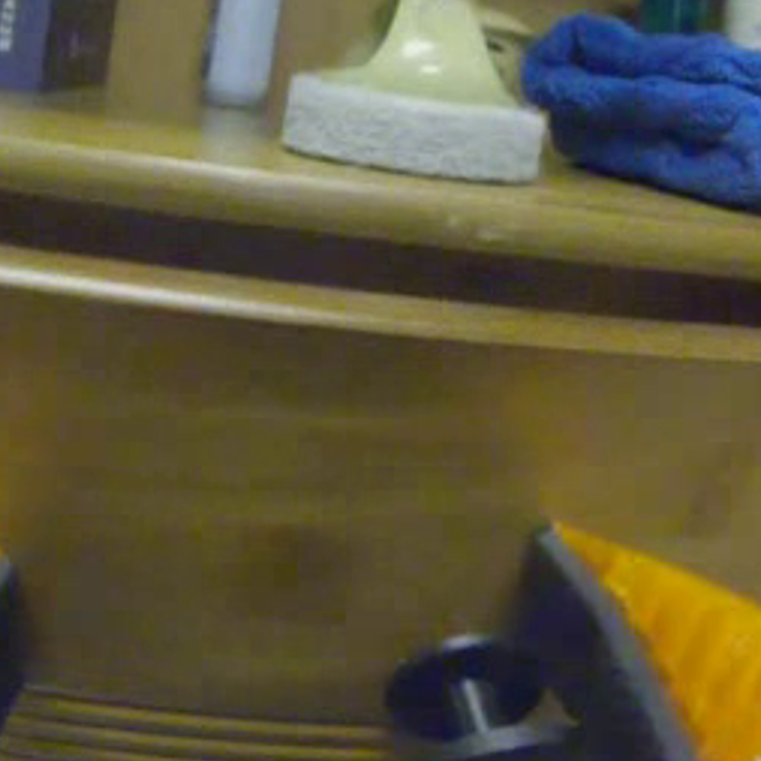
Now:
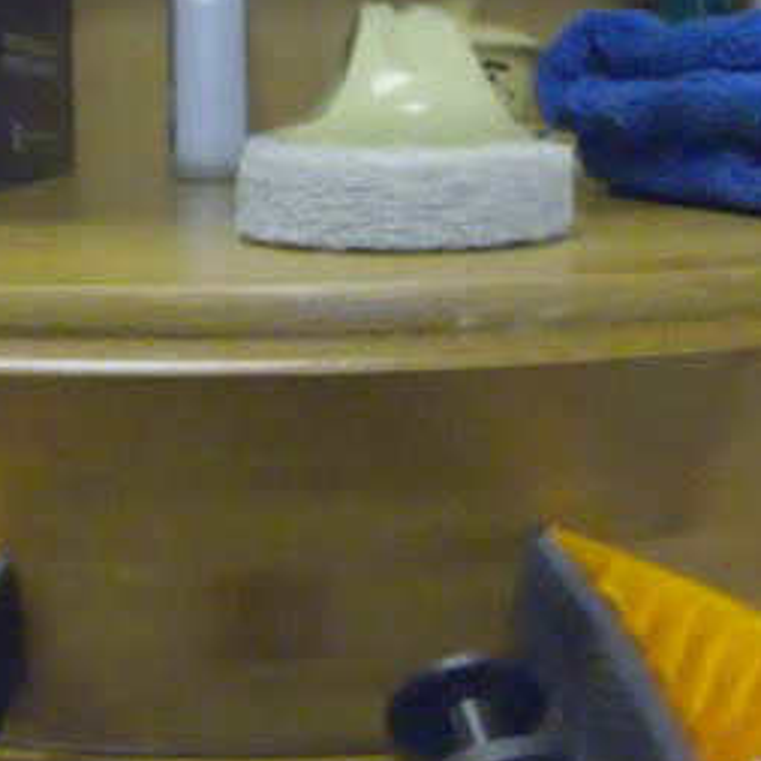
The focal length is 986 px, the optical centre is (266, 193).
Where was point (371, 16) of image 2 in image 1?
out of view
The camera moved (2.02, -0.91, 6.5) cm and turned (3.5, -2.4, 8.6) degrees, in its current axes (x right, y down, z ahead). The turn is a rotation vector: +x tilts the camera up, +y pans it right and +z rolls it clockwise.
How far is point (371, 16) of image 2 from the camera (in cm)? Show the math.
Same point in image 1: out of view, so can't triangulate
Depth: about 22.8 cm
